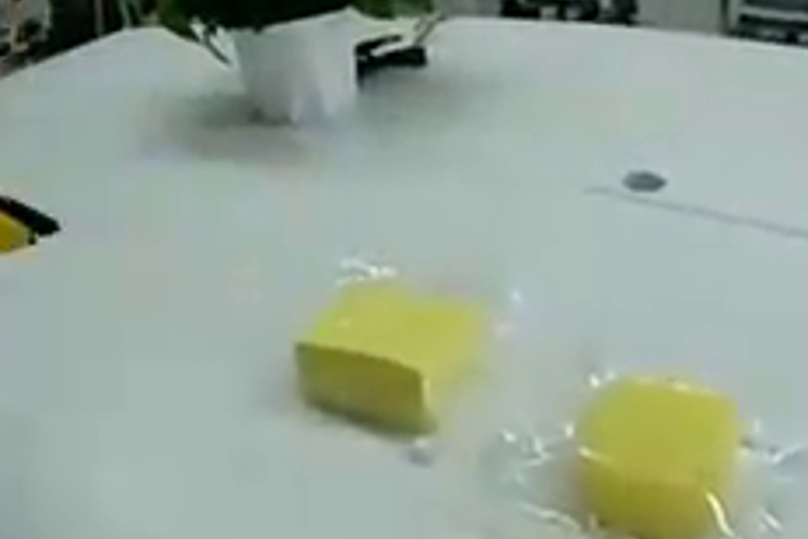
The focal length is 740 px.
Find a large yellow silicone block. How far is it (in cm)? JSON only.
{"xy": [390, 351], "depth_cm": 39.9}
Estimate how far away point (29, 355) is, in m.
0.538
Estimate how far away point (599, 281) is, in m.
0.498
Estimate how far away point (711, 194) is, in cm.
58.3
